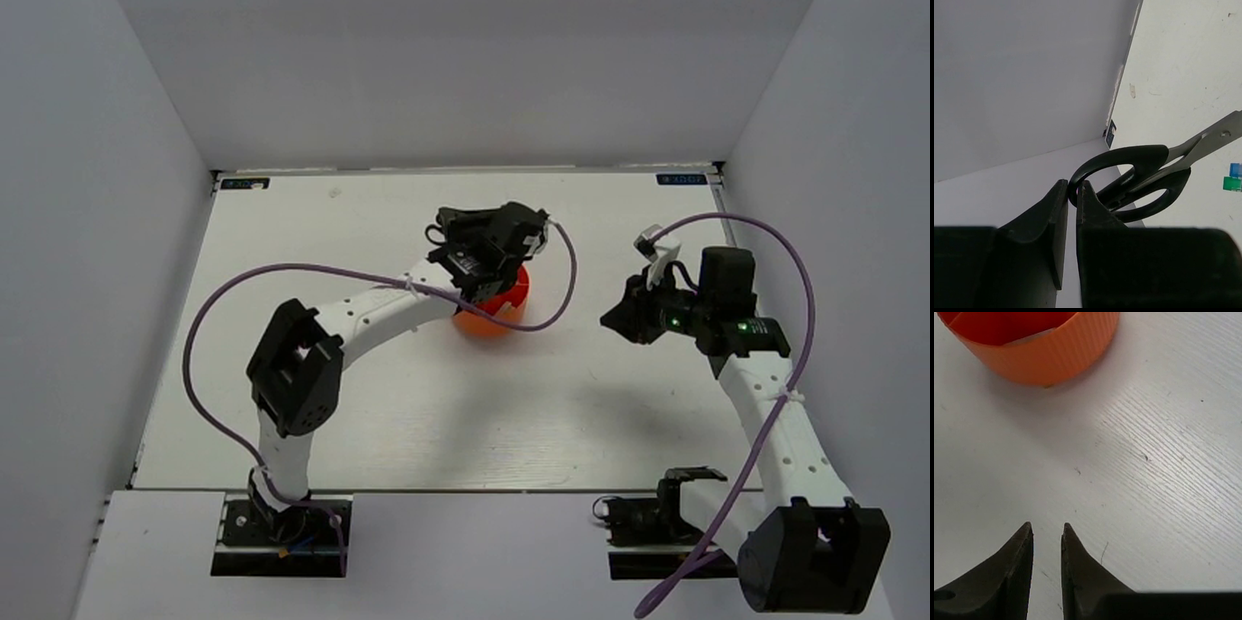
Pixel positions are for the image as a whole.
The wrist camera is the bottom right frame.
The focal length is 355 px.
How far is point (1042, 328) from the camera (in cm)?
29.9
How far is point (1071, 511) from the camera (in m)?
0.320
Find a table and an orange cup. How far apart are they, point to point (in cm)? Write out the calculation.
Table: at (1206, 450), depth ≈ 29.8 cm
Orange cup: at (1034, 342), depth ≈ 24.5 cm
Difference across the image ≈ 15.7 cm
Depth difference = 29.8 - 24.5 = 5.3 cm
Total distance = √(difference across the image² + depth difference²) = √(15.7² + 5.3²) = 16.6 cm
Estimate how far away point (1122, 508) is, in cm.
30.9
